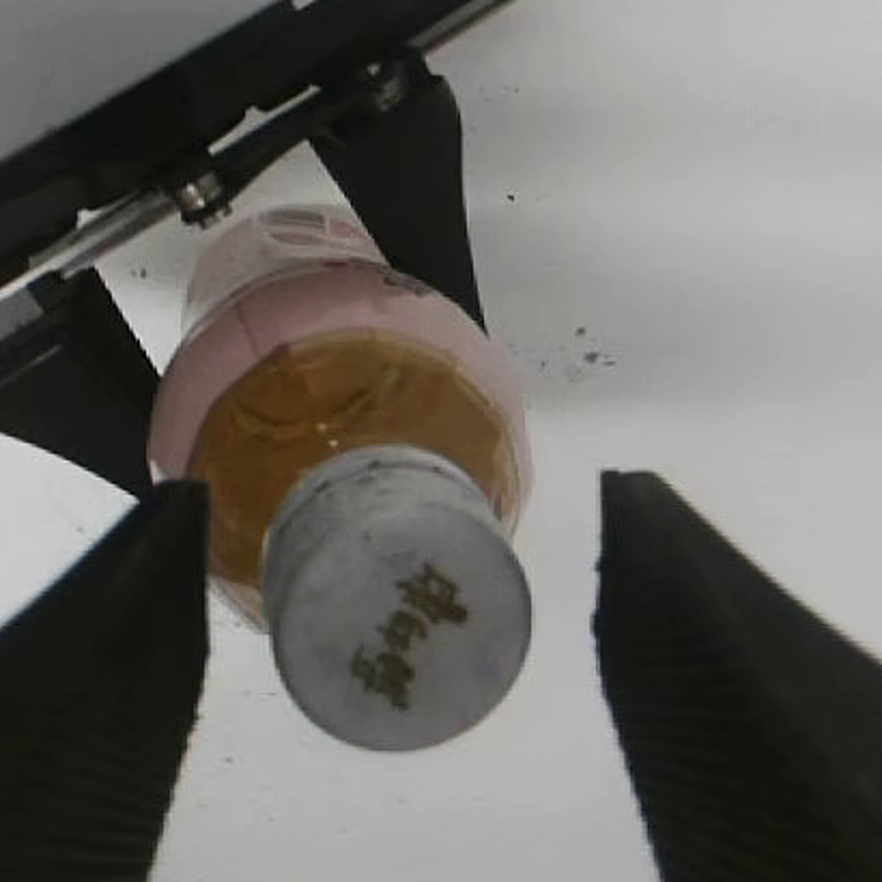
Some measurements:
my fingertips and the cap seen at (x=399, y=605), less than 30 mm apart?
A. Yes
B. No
A
